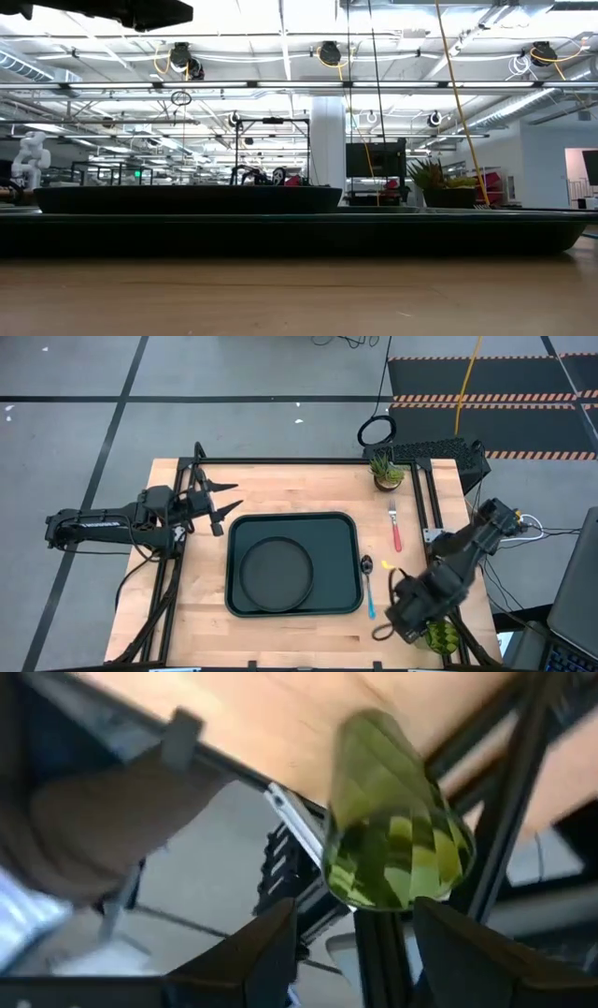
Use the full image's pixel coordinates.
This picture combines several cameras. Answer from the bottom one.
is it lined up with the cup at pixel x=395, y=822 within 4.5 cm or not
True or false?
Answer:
true
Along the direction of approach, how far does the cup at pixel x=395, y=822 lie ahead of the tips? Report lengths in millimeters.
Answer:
82
